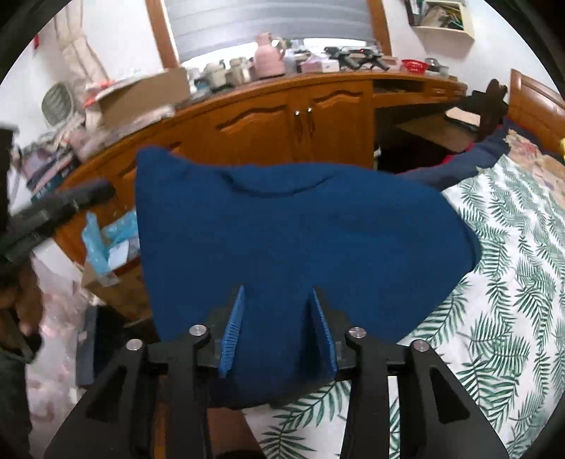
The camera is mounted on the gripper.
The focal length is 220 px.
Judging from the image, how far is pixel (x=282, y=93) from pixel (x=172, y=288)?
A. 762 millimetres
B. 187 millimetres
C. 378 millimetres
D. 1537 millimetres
A. 762 millimetres
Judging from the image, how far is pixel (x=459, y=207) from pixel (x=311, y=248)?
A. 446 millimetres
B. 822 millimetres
A. 446 millimetres
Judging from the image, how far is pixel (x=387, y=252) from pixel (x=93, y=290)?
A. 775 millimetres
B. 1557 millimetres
A. 775 millimetres
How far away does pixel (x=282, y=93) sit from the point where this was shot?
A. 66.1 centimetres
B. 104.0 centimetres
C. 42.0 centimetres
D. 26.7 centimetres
A. 66.1 centimetres
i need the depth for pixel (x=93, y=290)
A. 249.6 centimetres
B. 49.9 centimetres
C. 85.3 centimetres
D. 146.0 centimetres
B. 49.9 centimetres
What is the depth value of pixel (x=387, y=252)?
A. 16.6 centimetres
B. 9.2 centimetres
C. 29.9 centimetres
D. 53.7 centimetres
A. 16.6 centimetres
